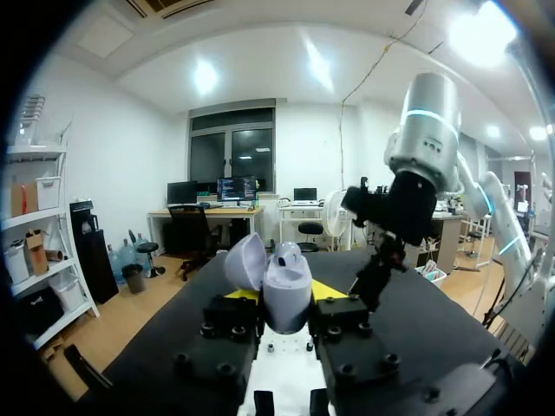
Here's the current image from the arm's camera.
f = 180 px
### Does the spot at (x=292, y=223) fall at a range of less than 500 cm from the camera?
yes

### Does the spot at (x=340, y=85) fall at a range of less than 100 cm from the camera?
no

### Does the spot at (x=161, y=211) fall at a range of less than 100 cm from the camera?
no

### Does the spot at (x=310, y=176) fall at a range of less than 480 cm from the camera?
yes

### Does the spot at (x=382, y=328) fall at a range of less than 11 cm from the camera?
no

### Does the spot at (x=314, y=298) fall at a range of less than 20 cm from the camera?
yes

